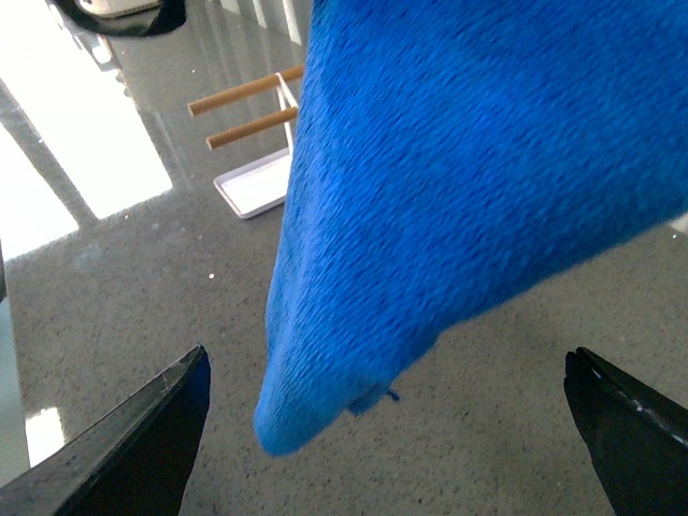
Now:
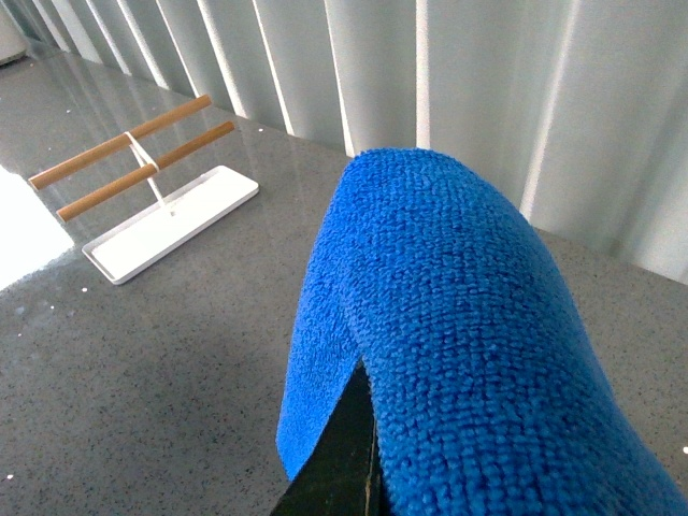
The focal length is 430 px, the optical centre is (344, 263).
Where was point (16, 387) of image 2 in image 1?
[149, 293]
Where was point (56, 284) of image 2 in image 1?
[187, 208]
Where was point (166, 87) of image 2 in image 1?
[298, 42]
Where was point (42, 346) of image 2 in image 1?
[172, 262]
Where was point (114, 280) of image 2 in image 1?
[240, 213]
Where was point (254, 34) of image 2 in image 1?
out of view
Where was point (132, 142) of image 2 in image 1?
[281, 83]
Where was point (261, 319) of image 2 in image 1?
hidden
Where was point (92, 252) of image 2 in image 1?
[222, 185]
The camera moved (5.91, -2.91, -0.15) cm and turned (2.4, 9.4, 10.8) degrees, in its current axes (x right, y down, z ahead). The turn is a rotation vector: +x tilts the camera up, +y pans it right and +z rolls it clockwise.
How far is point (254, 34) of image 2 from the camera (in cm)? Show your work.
In image 1: out of view, so can't triangulate
Depth by eye ≈ 70.3 cm
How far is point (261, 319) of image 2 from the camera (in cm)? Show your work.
In image 1: hidden, so can't triangulate
Depth by eye ≈ 48.6 cm
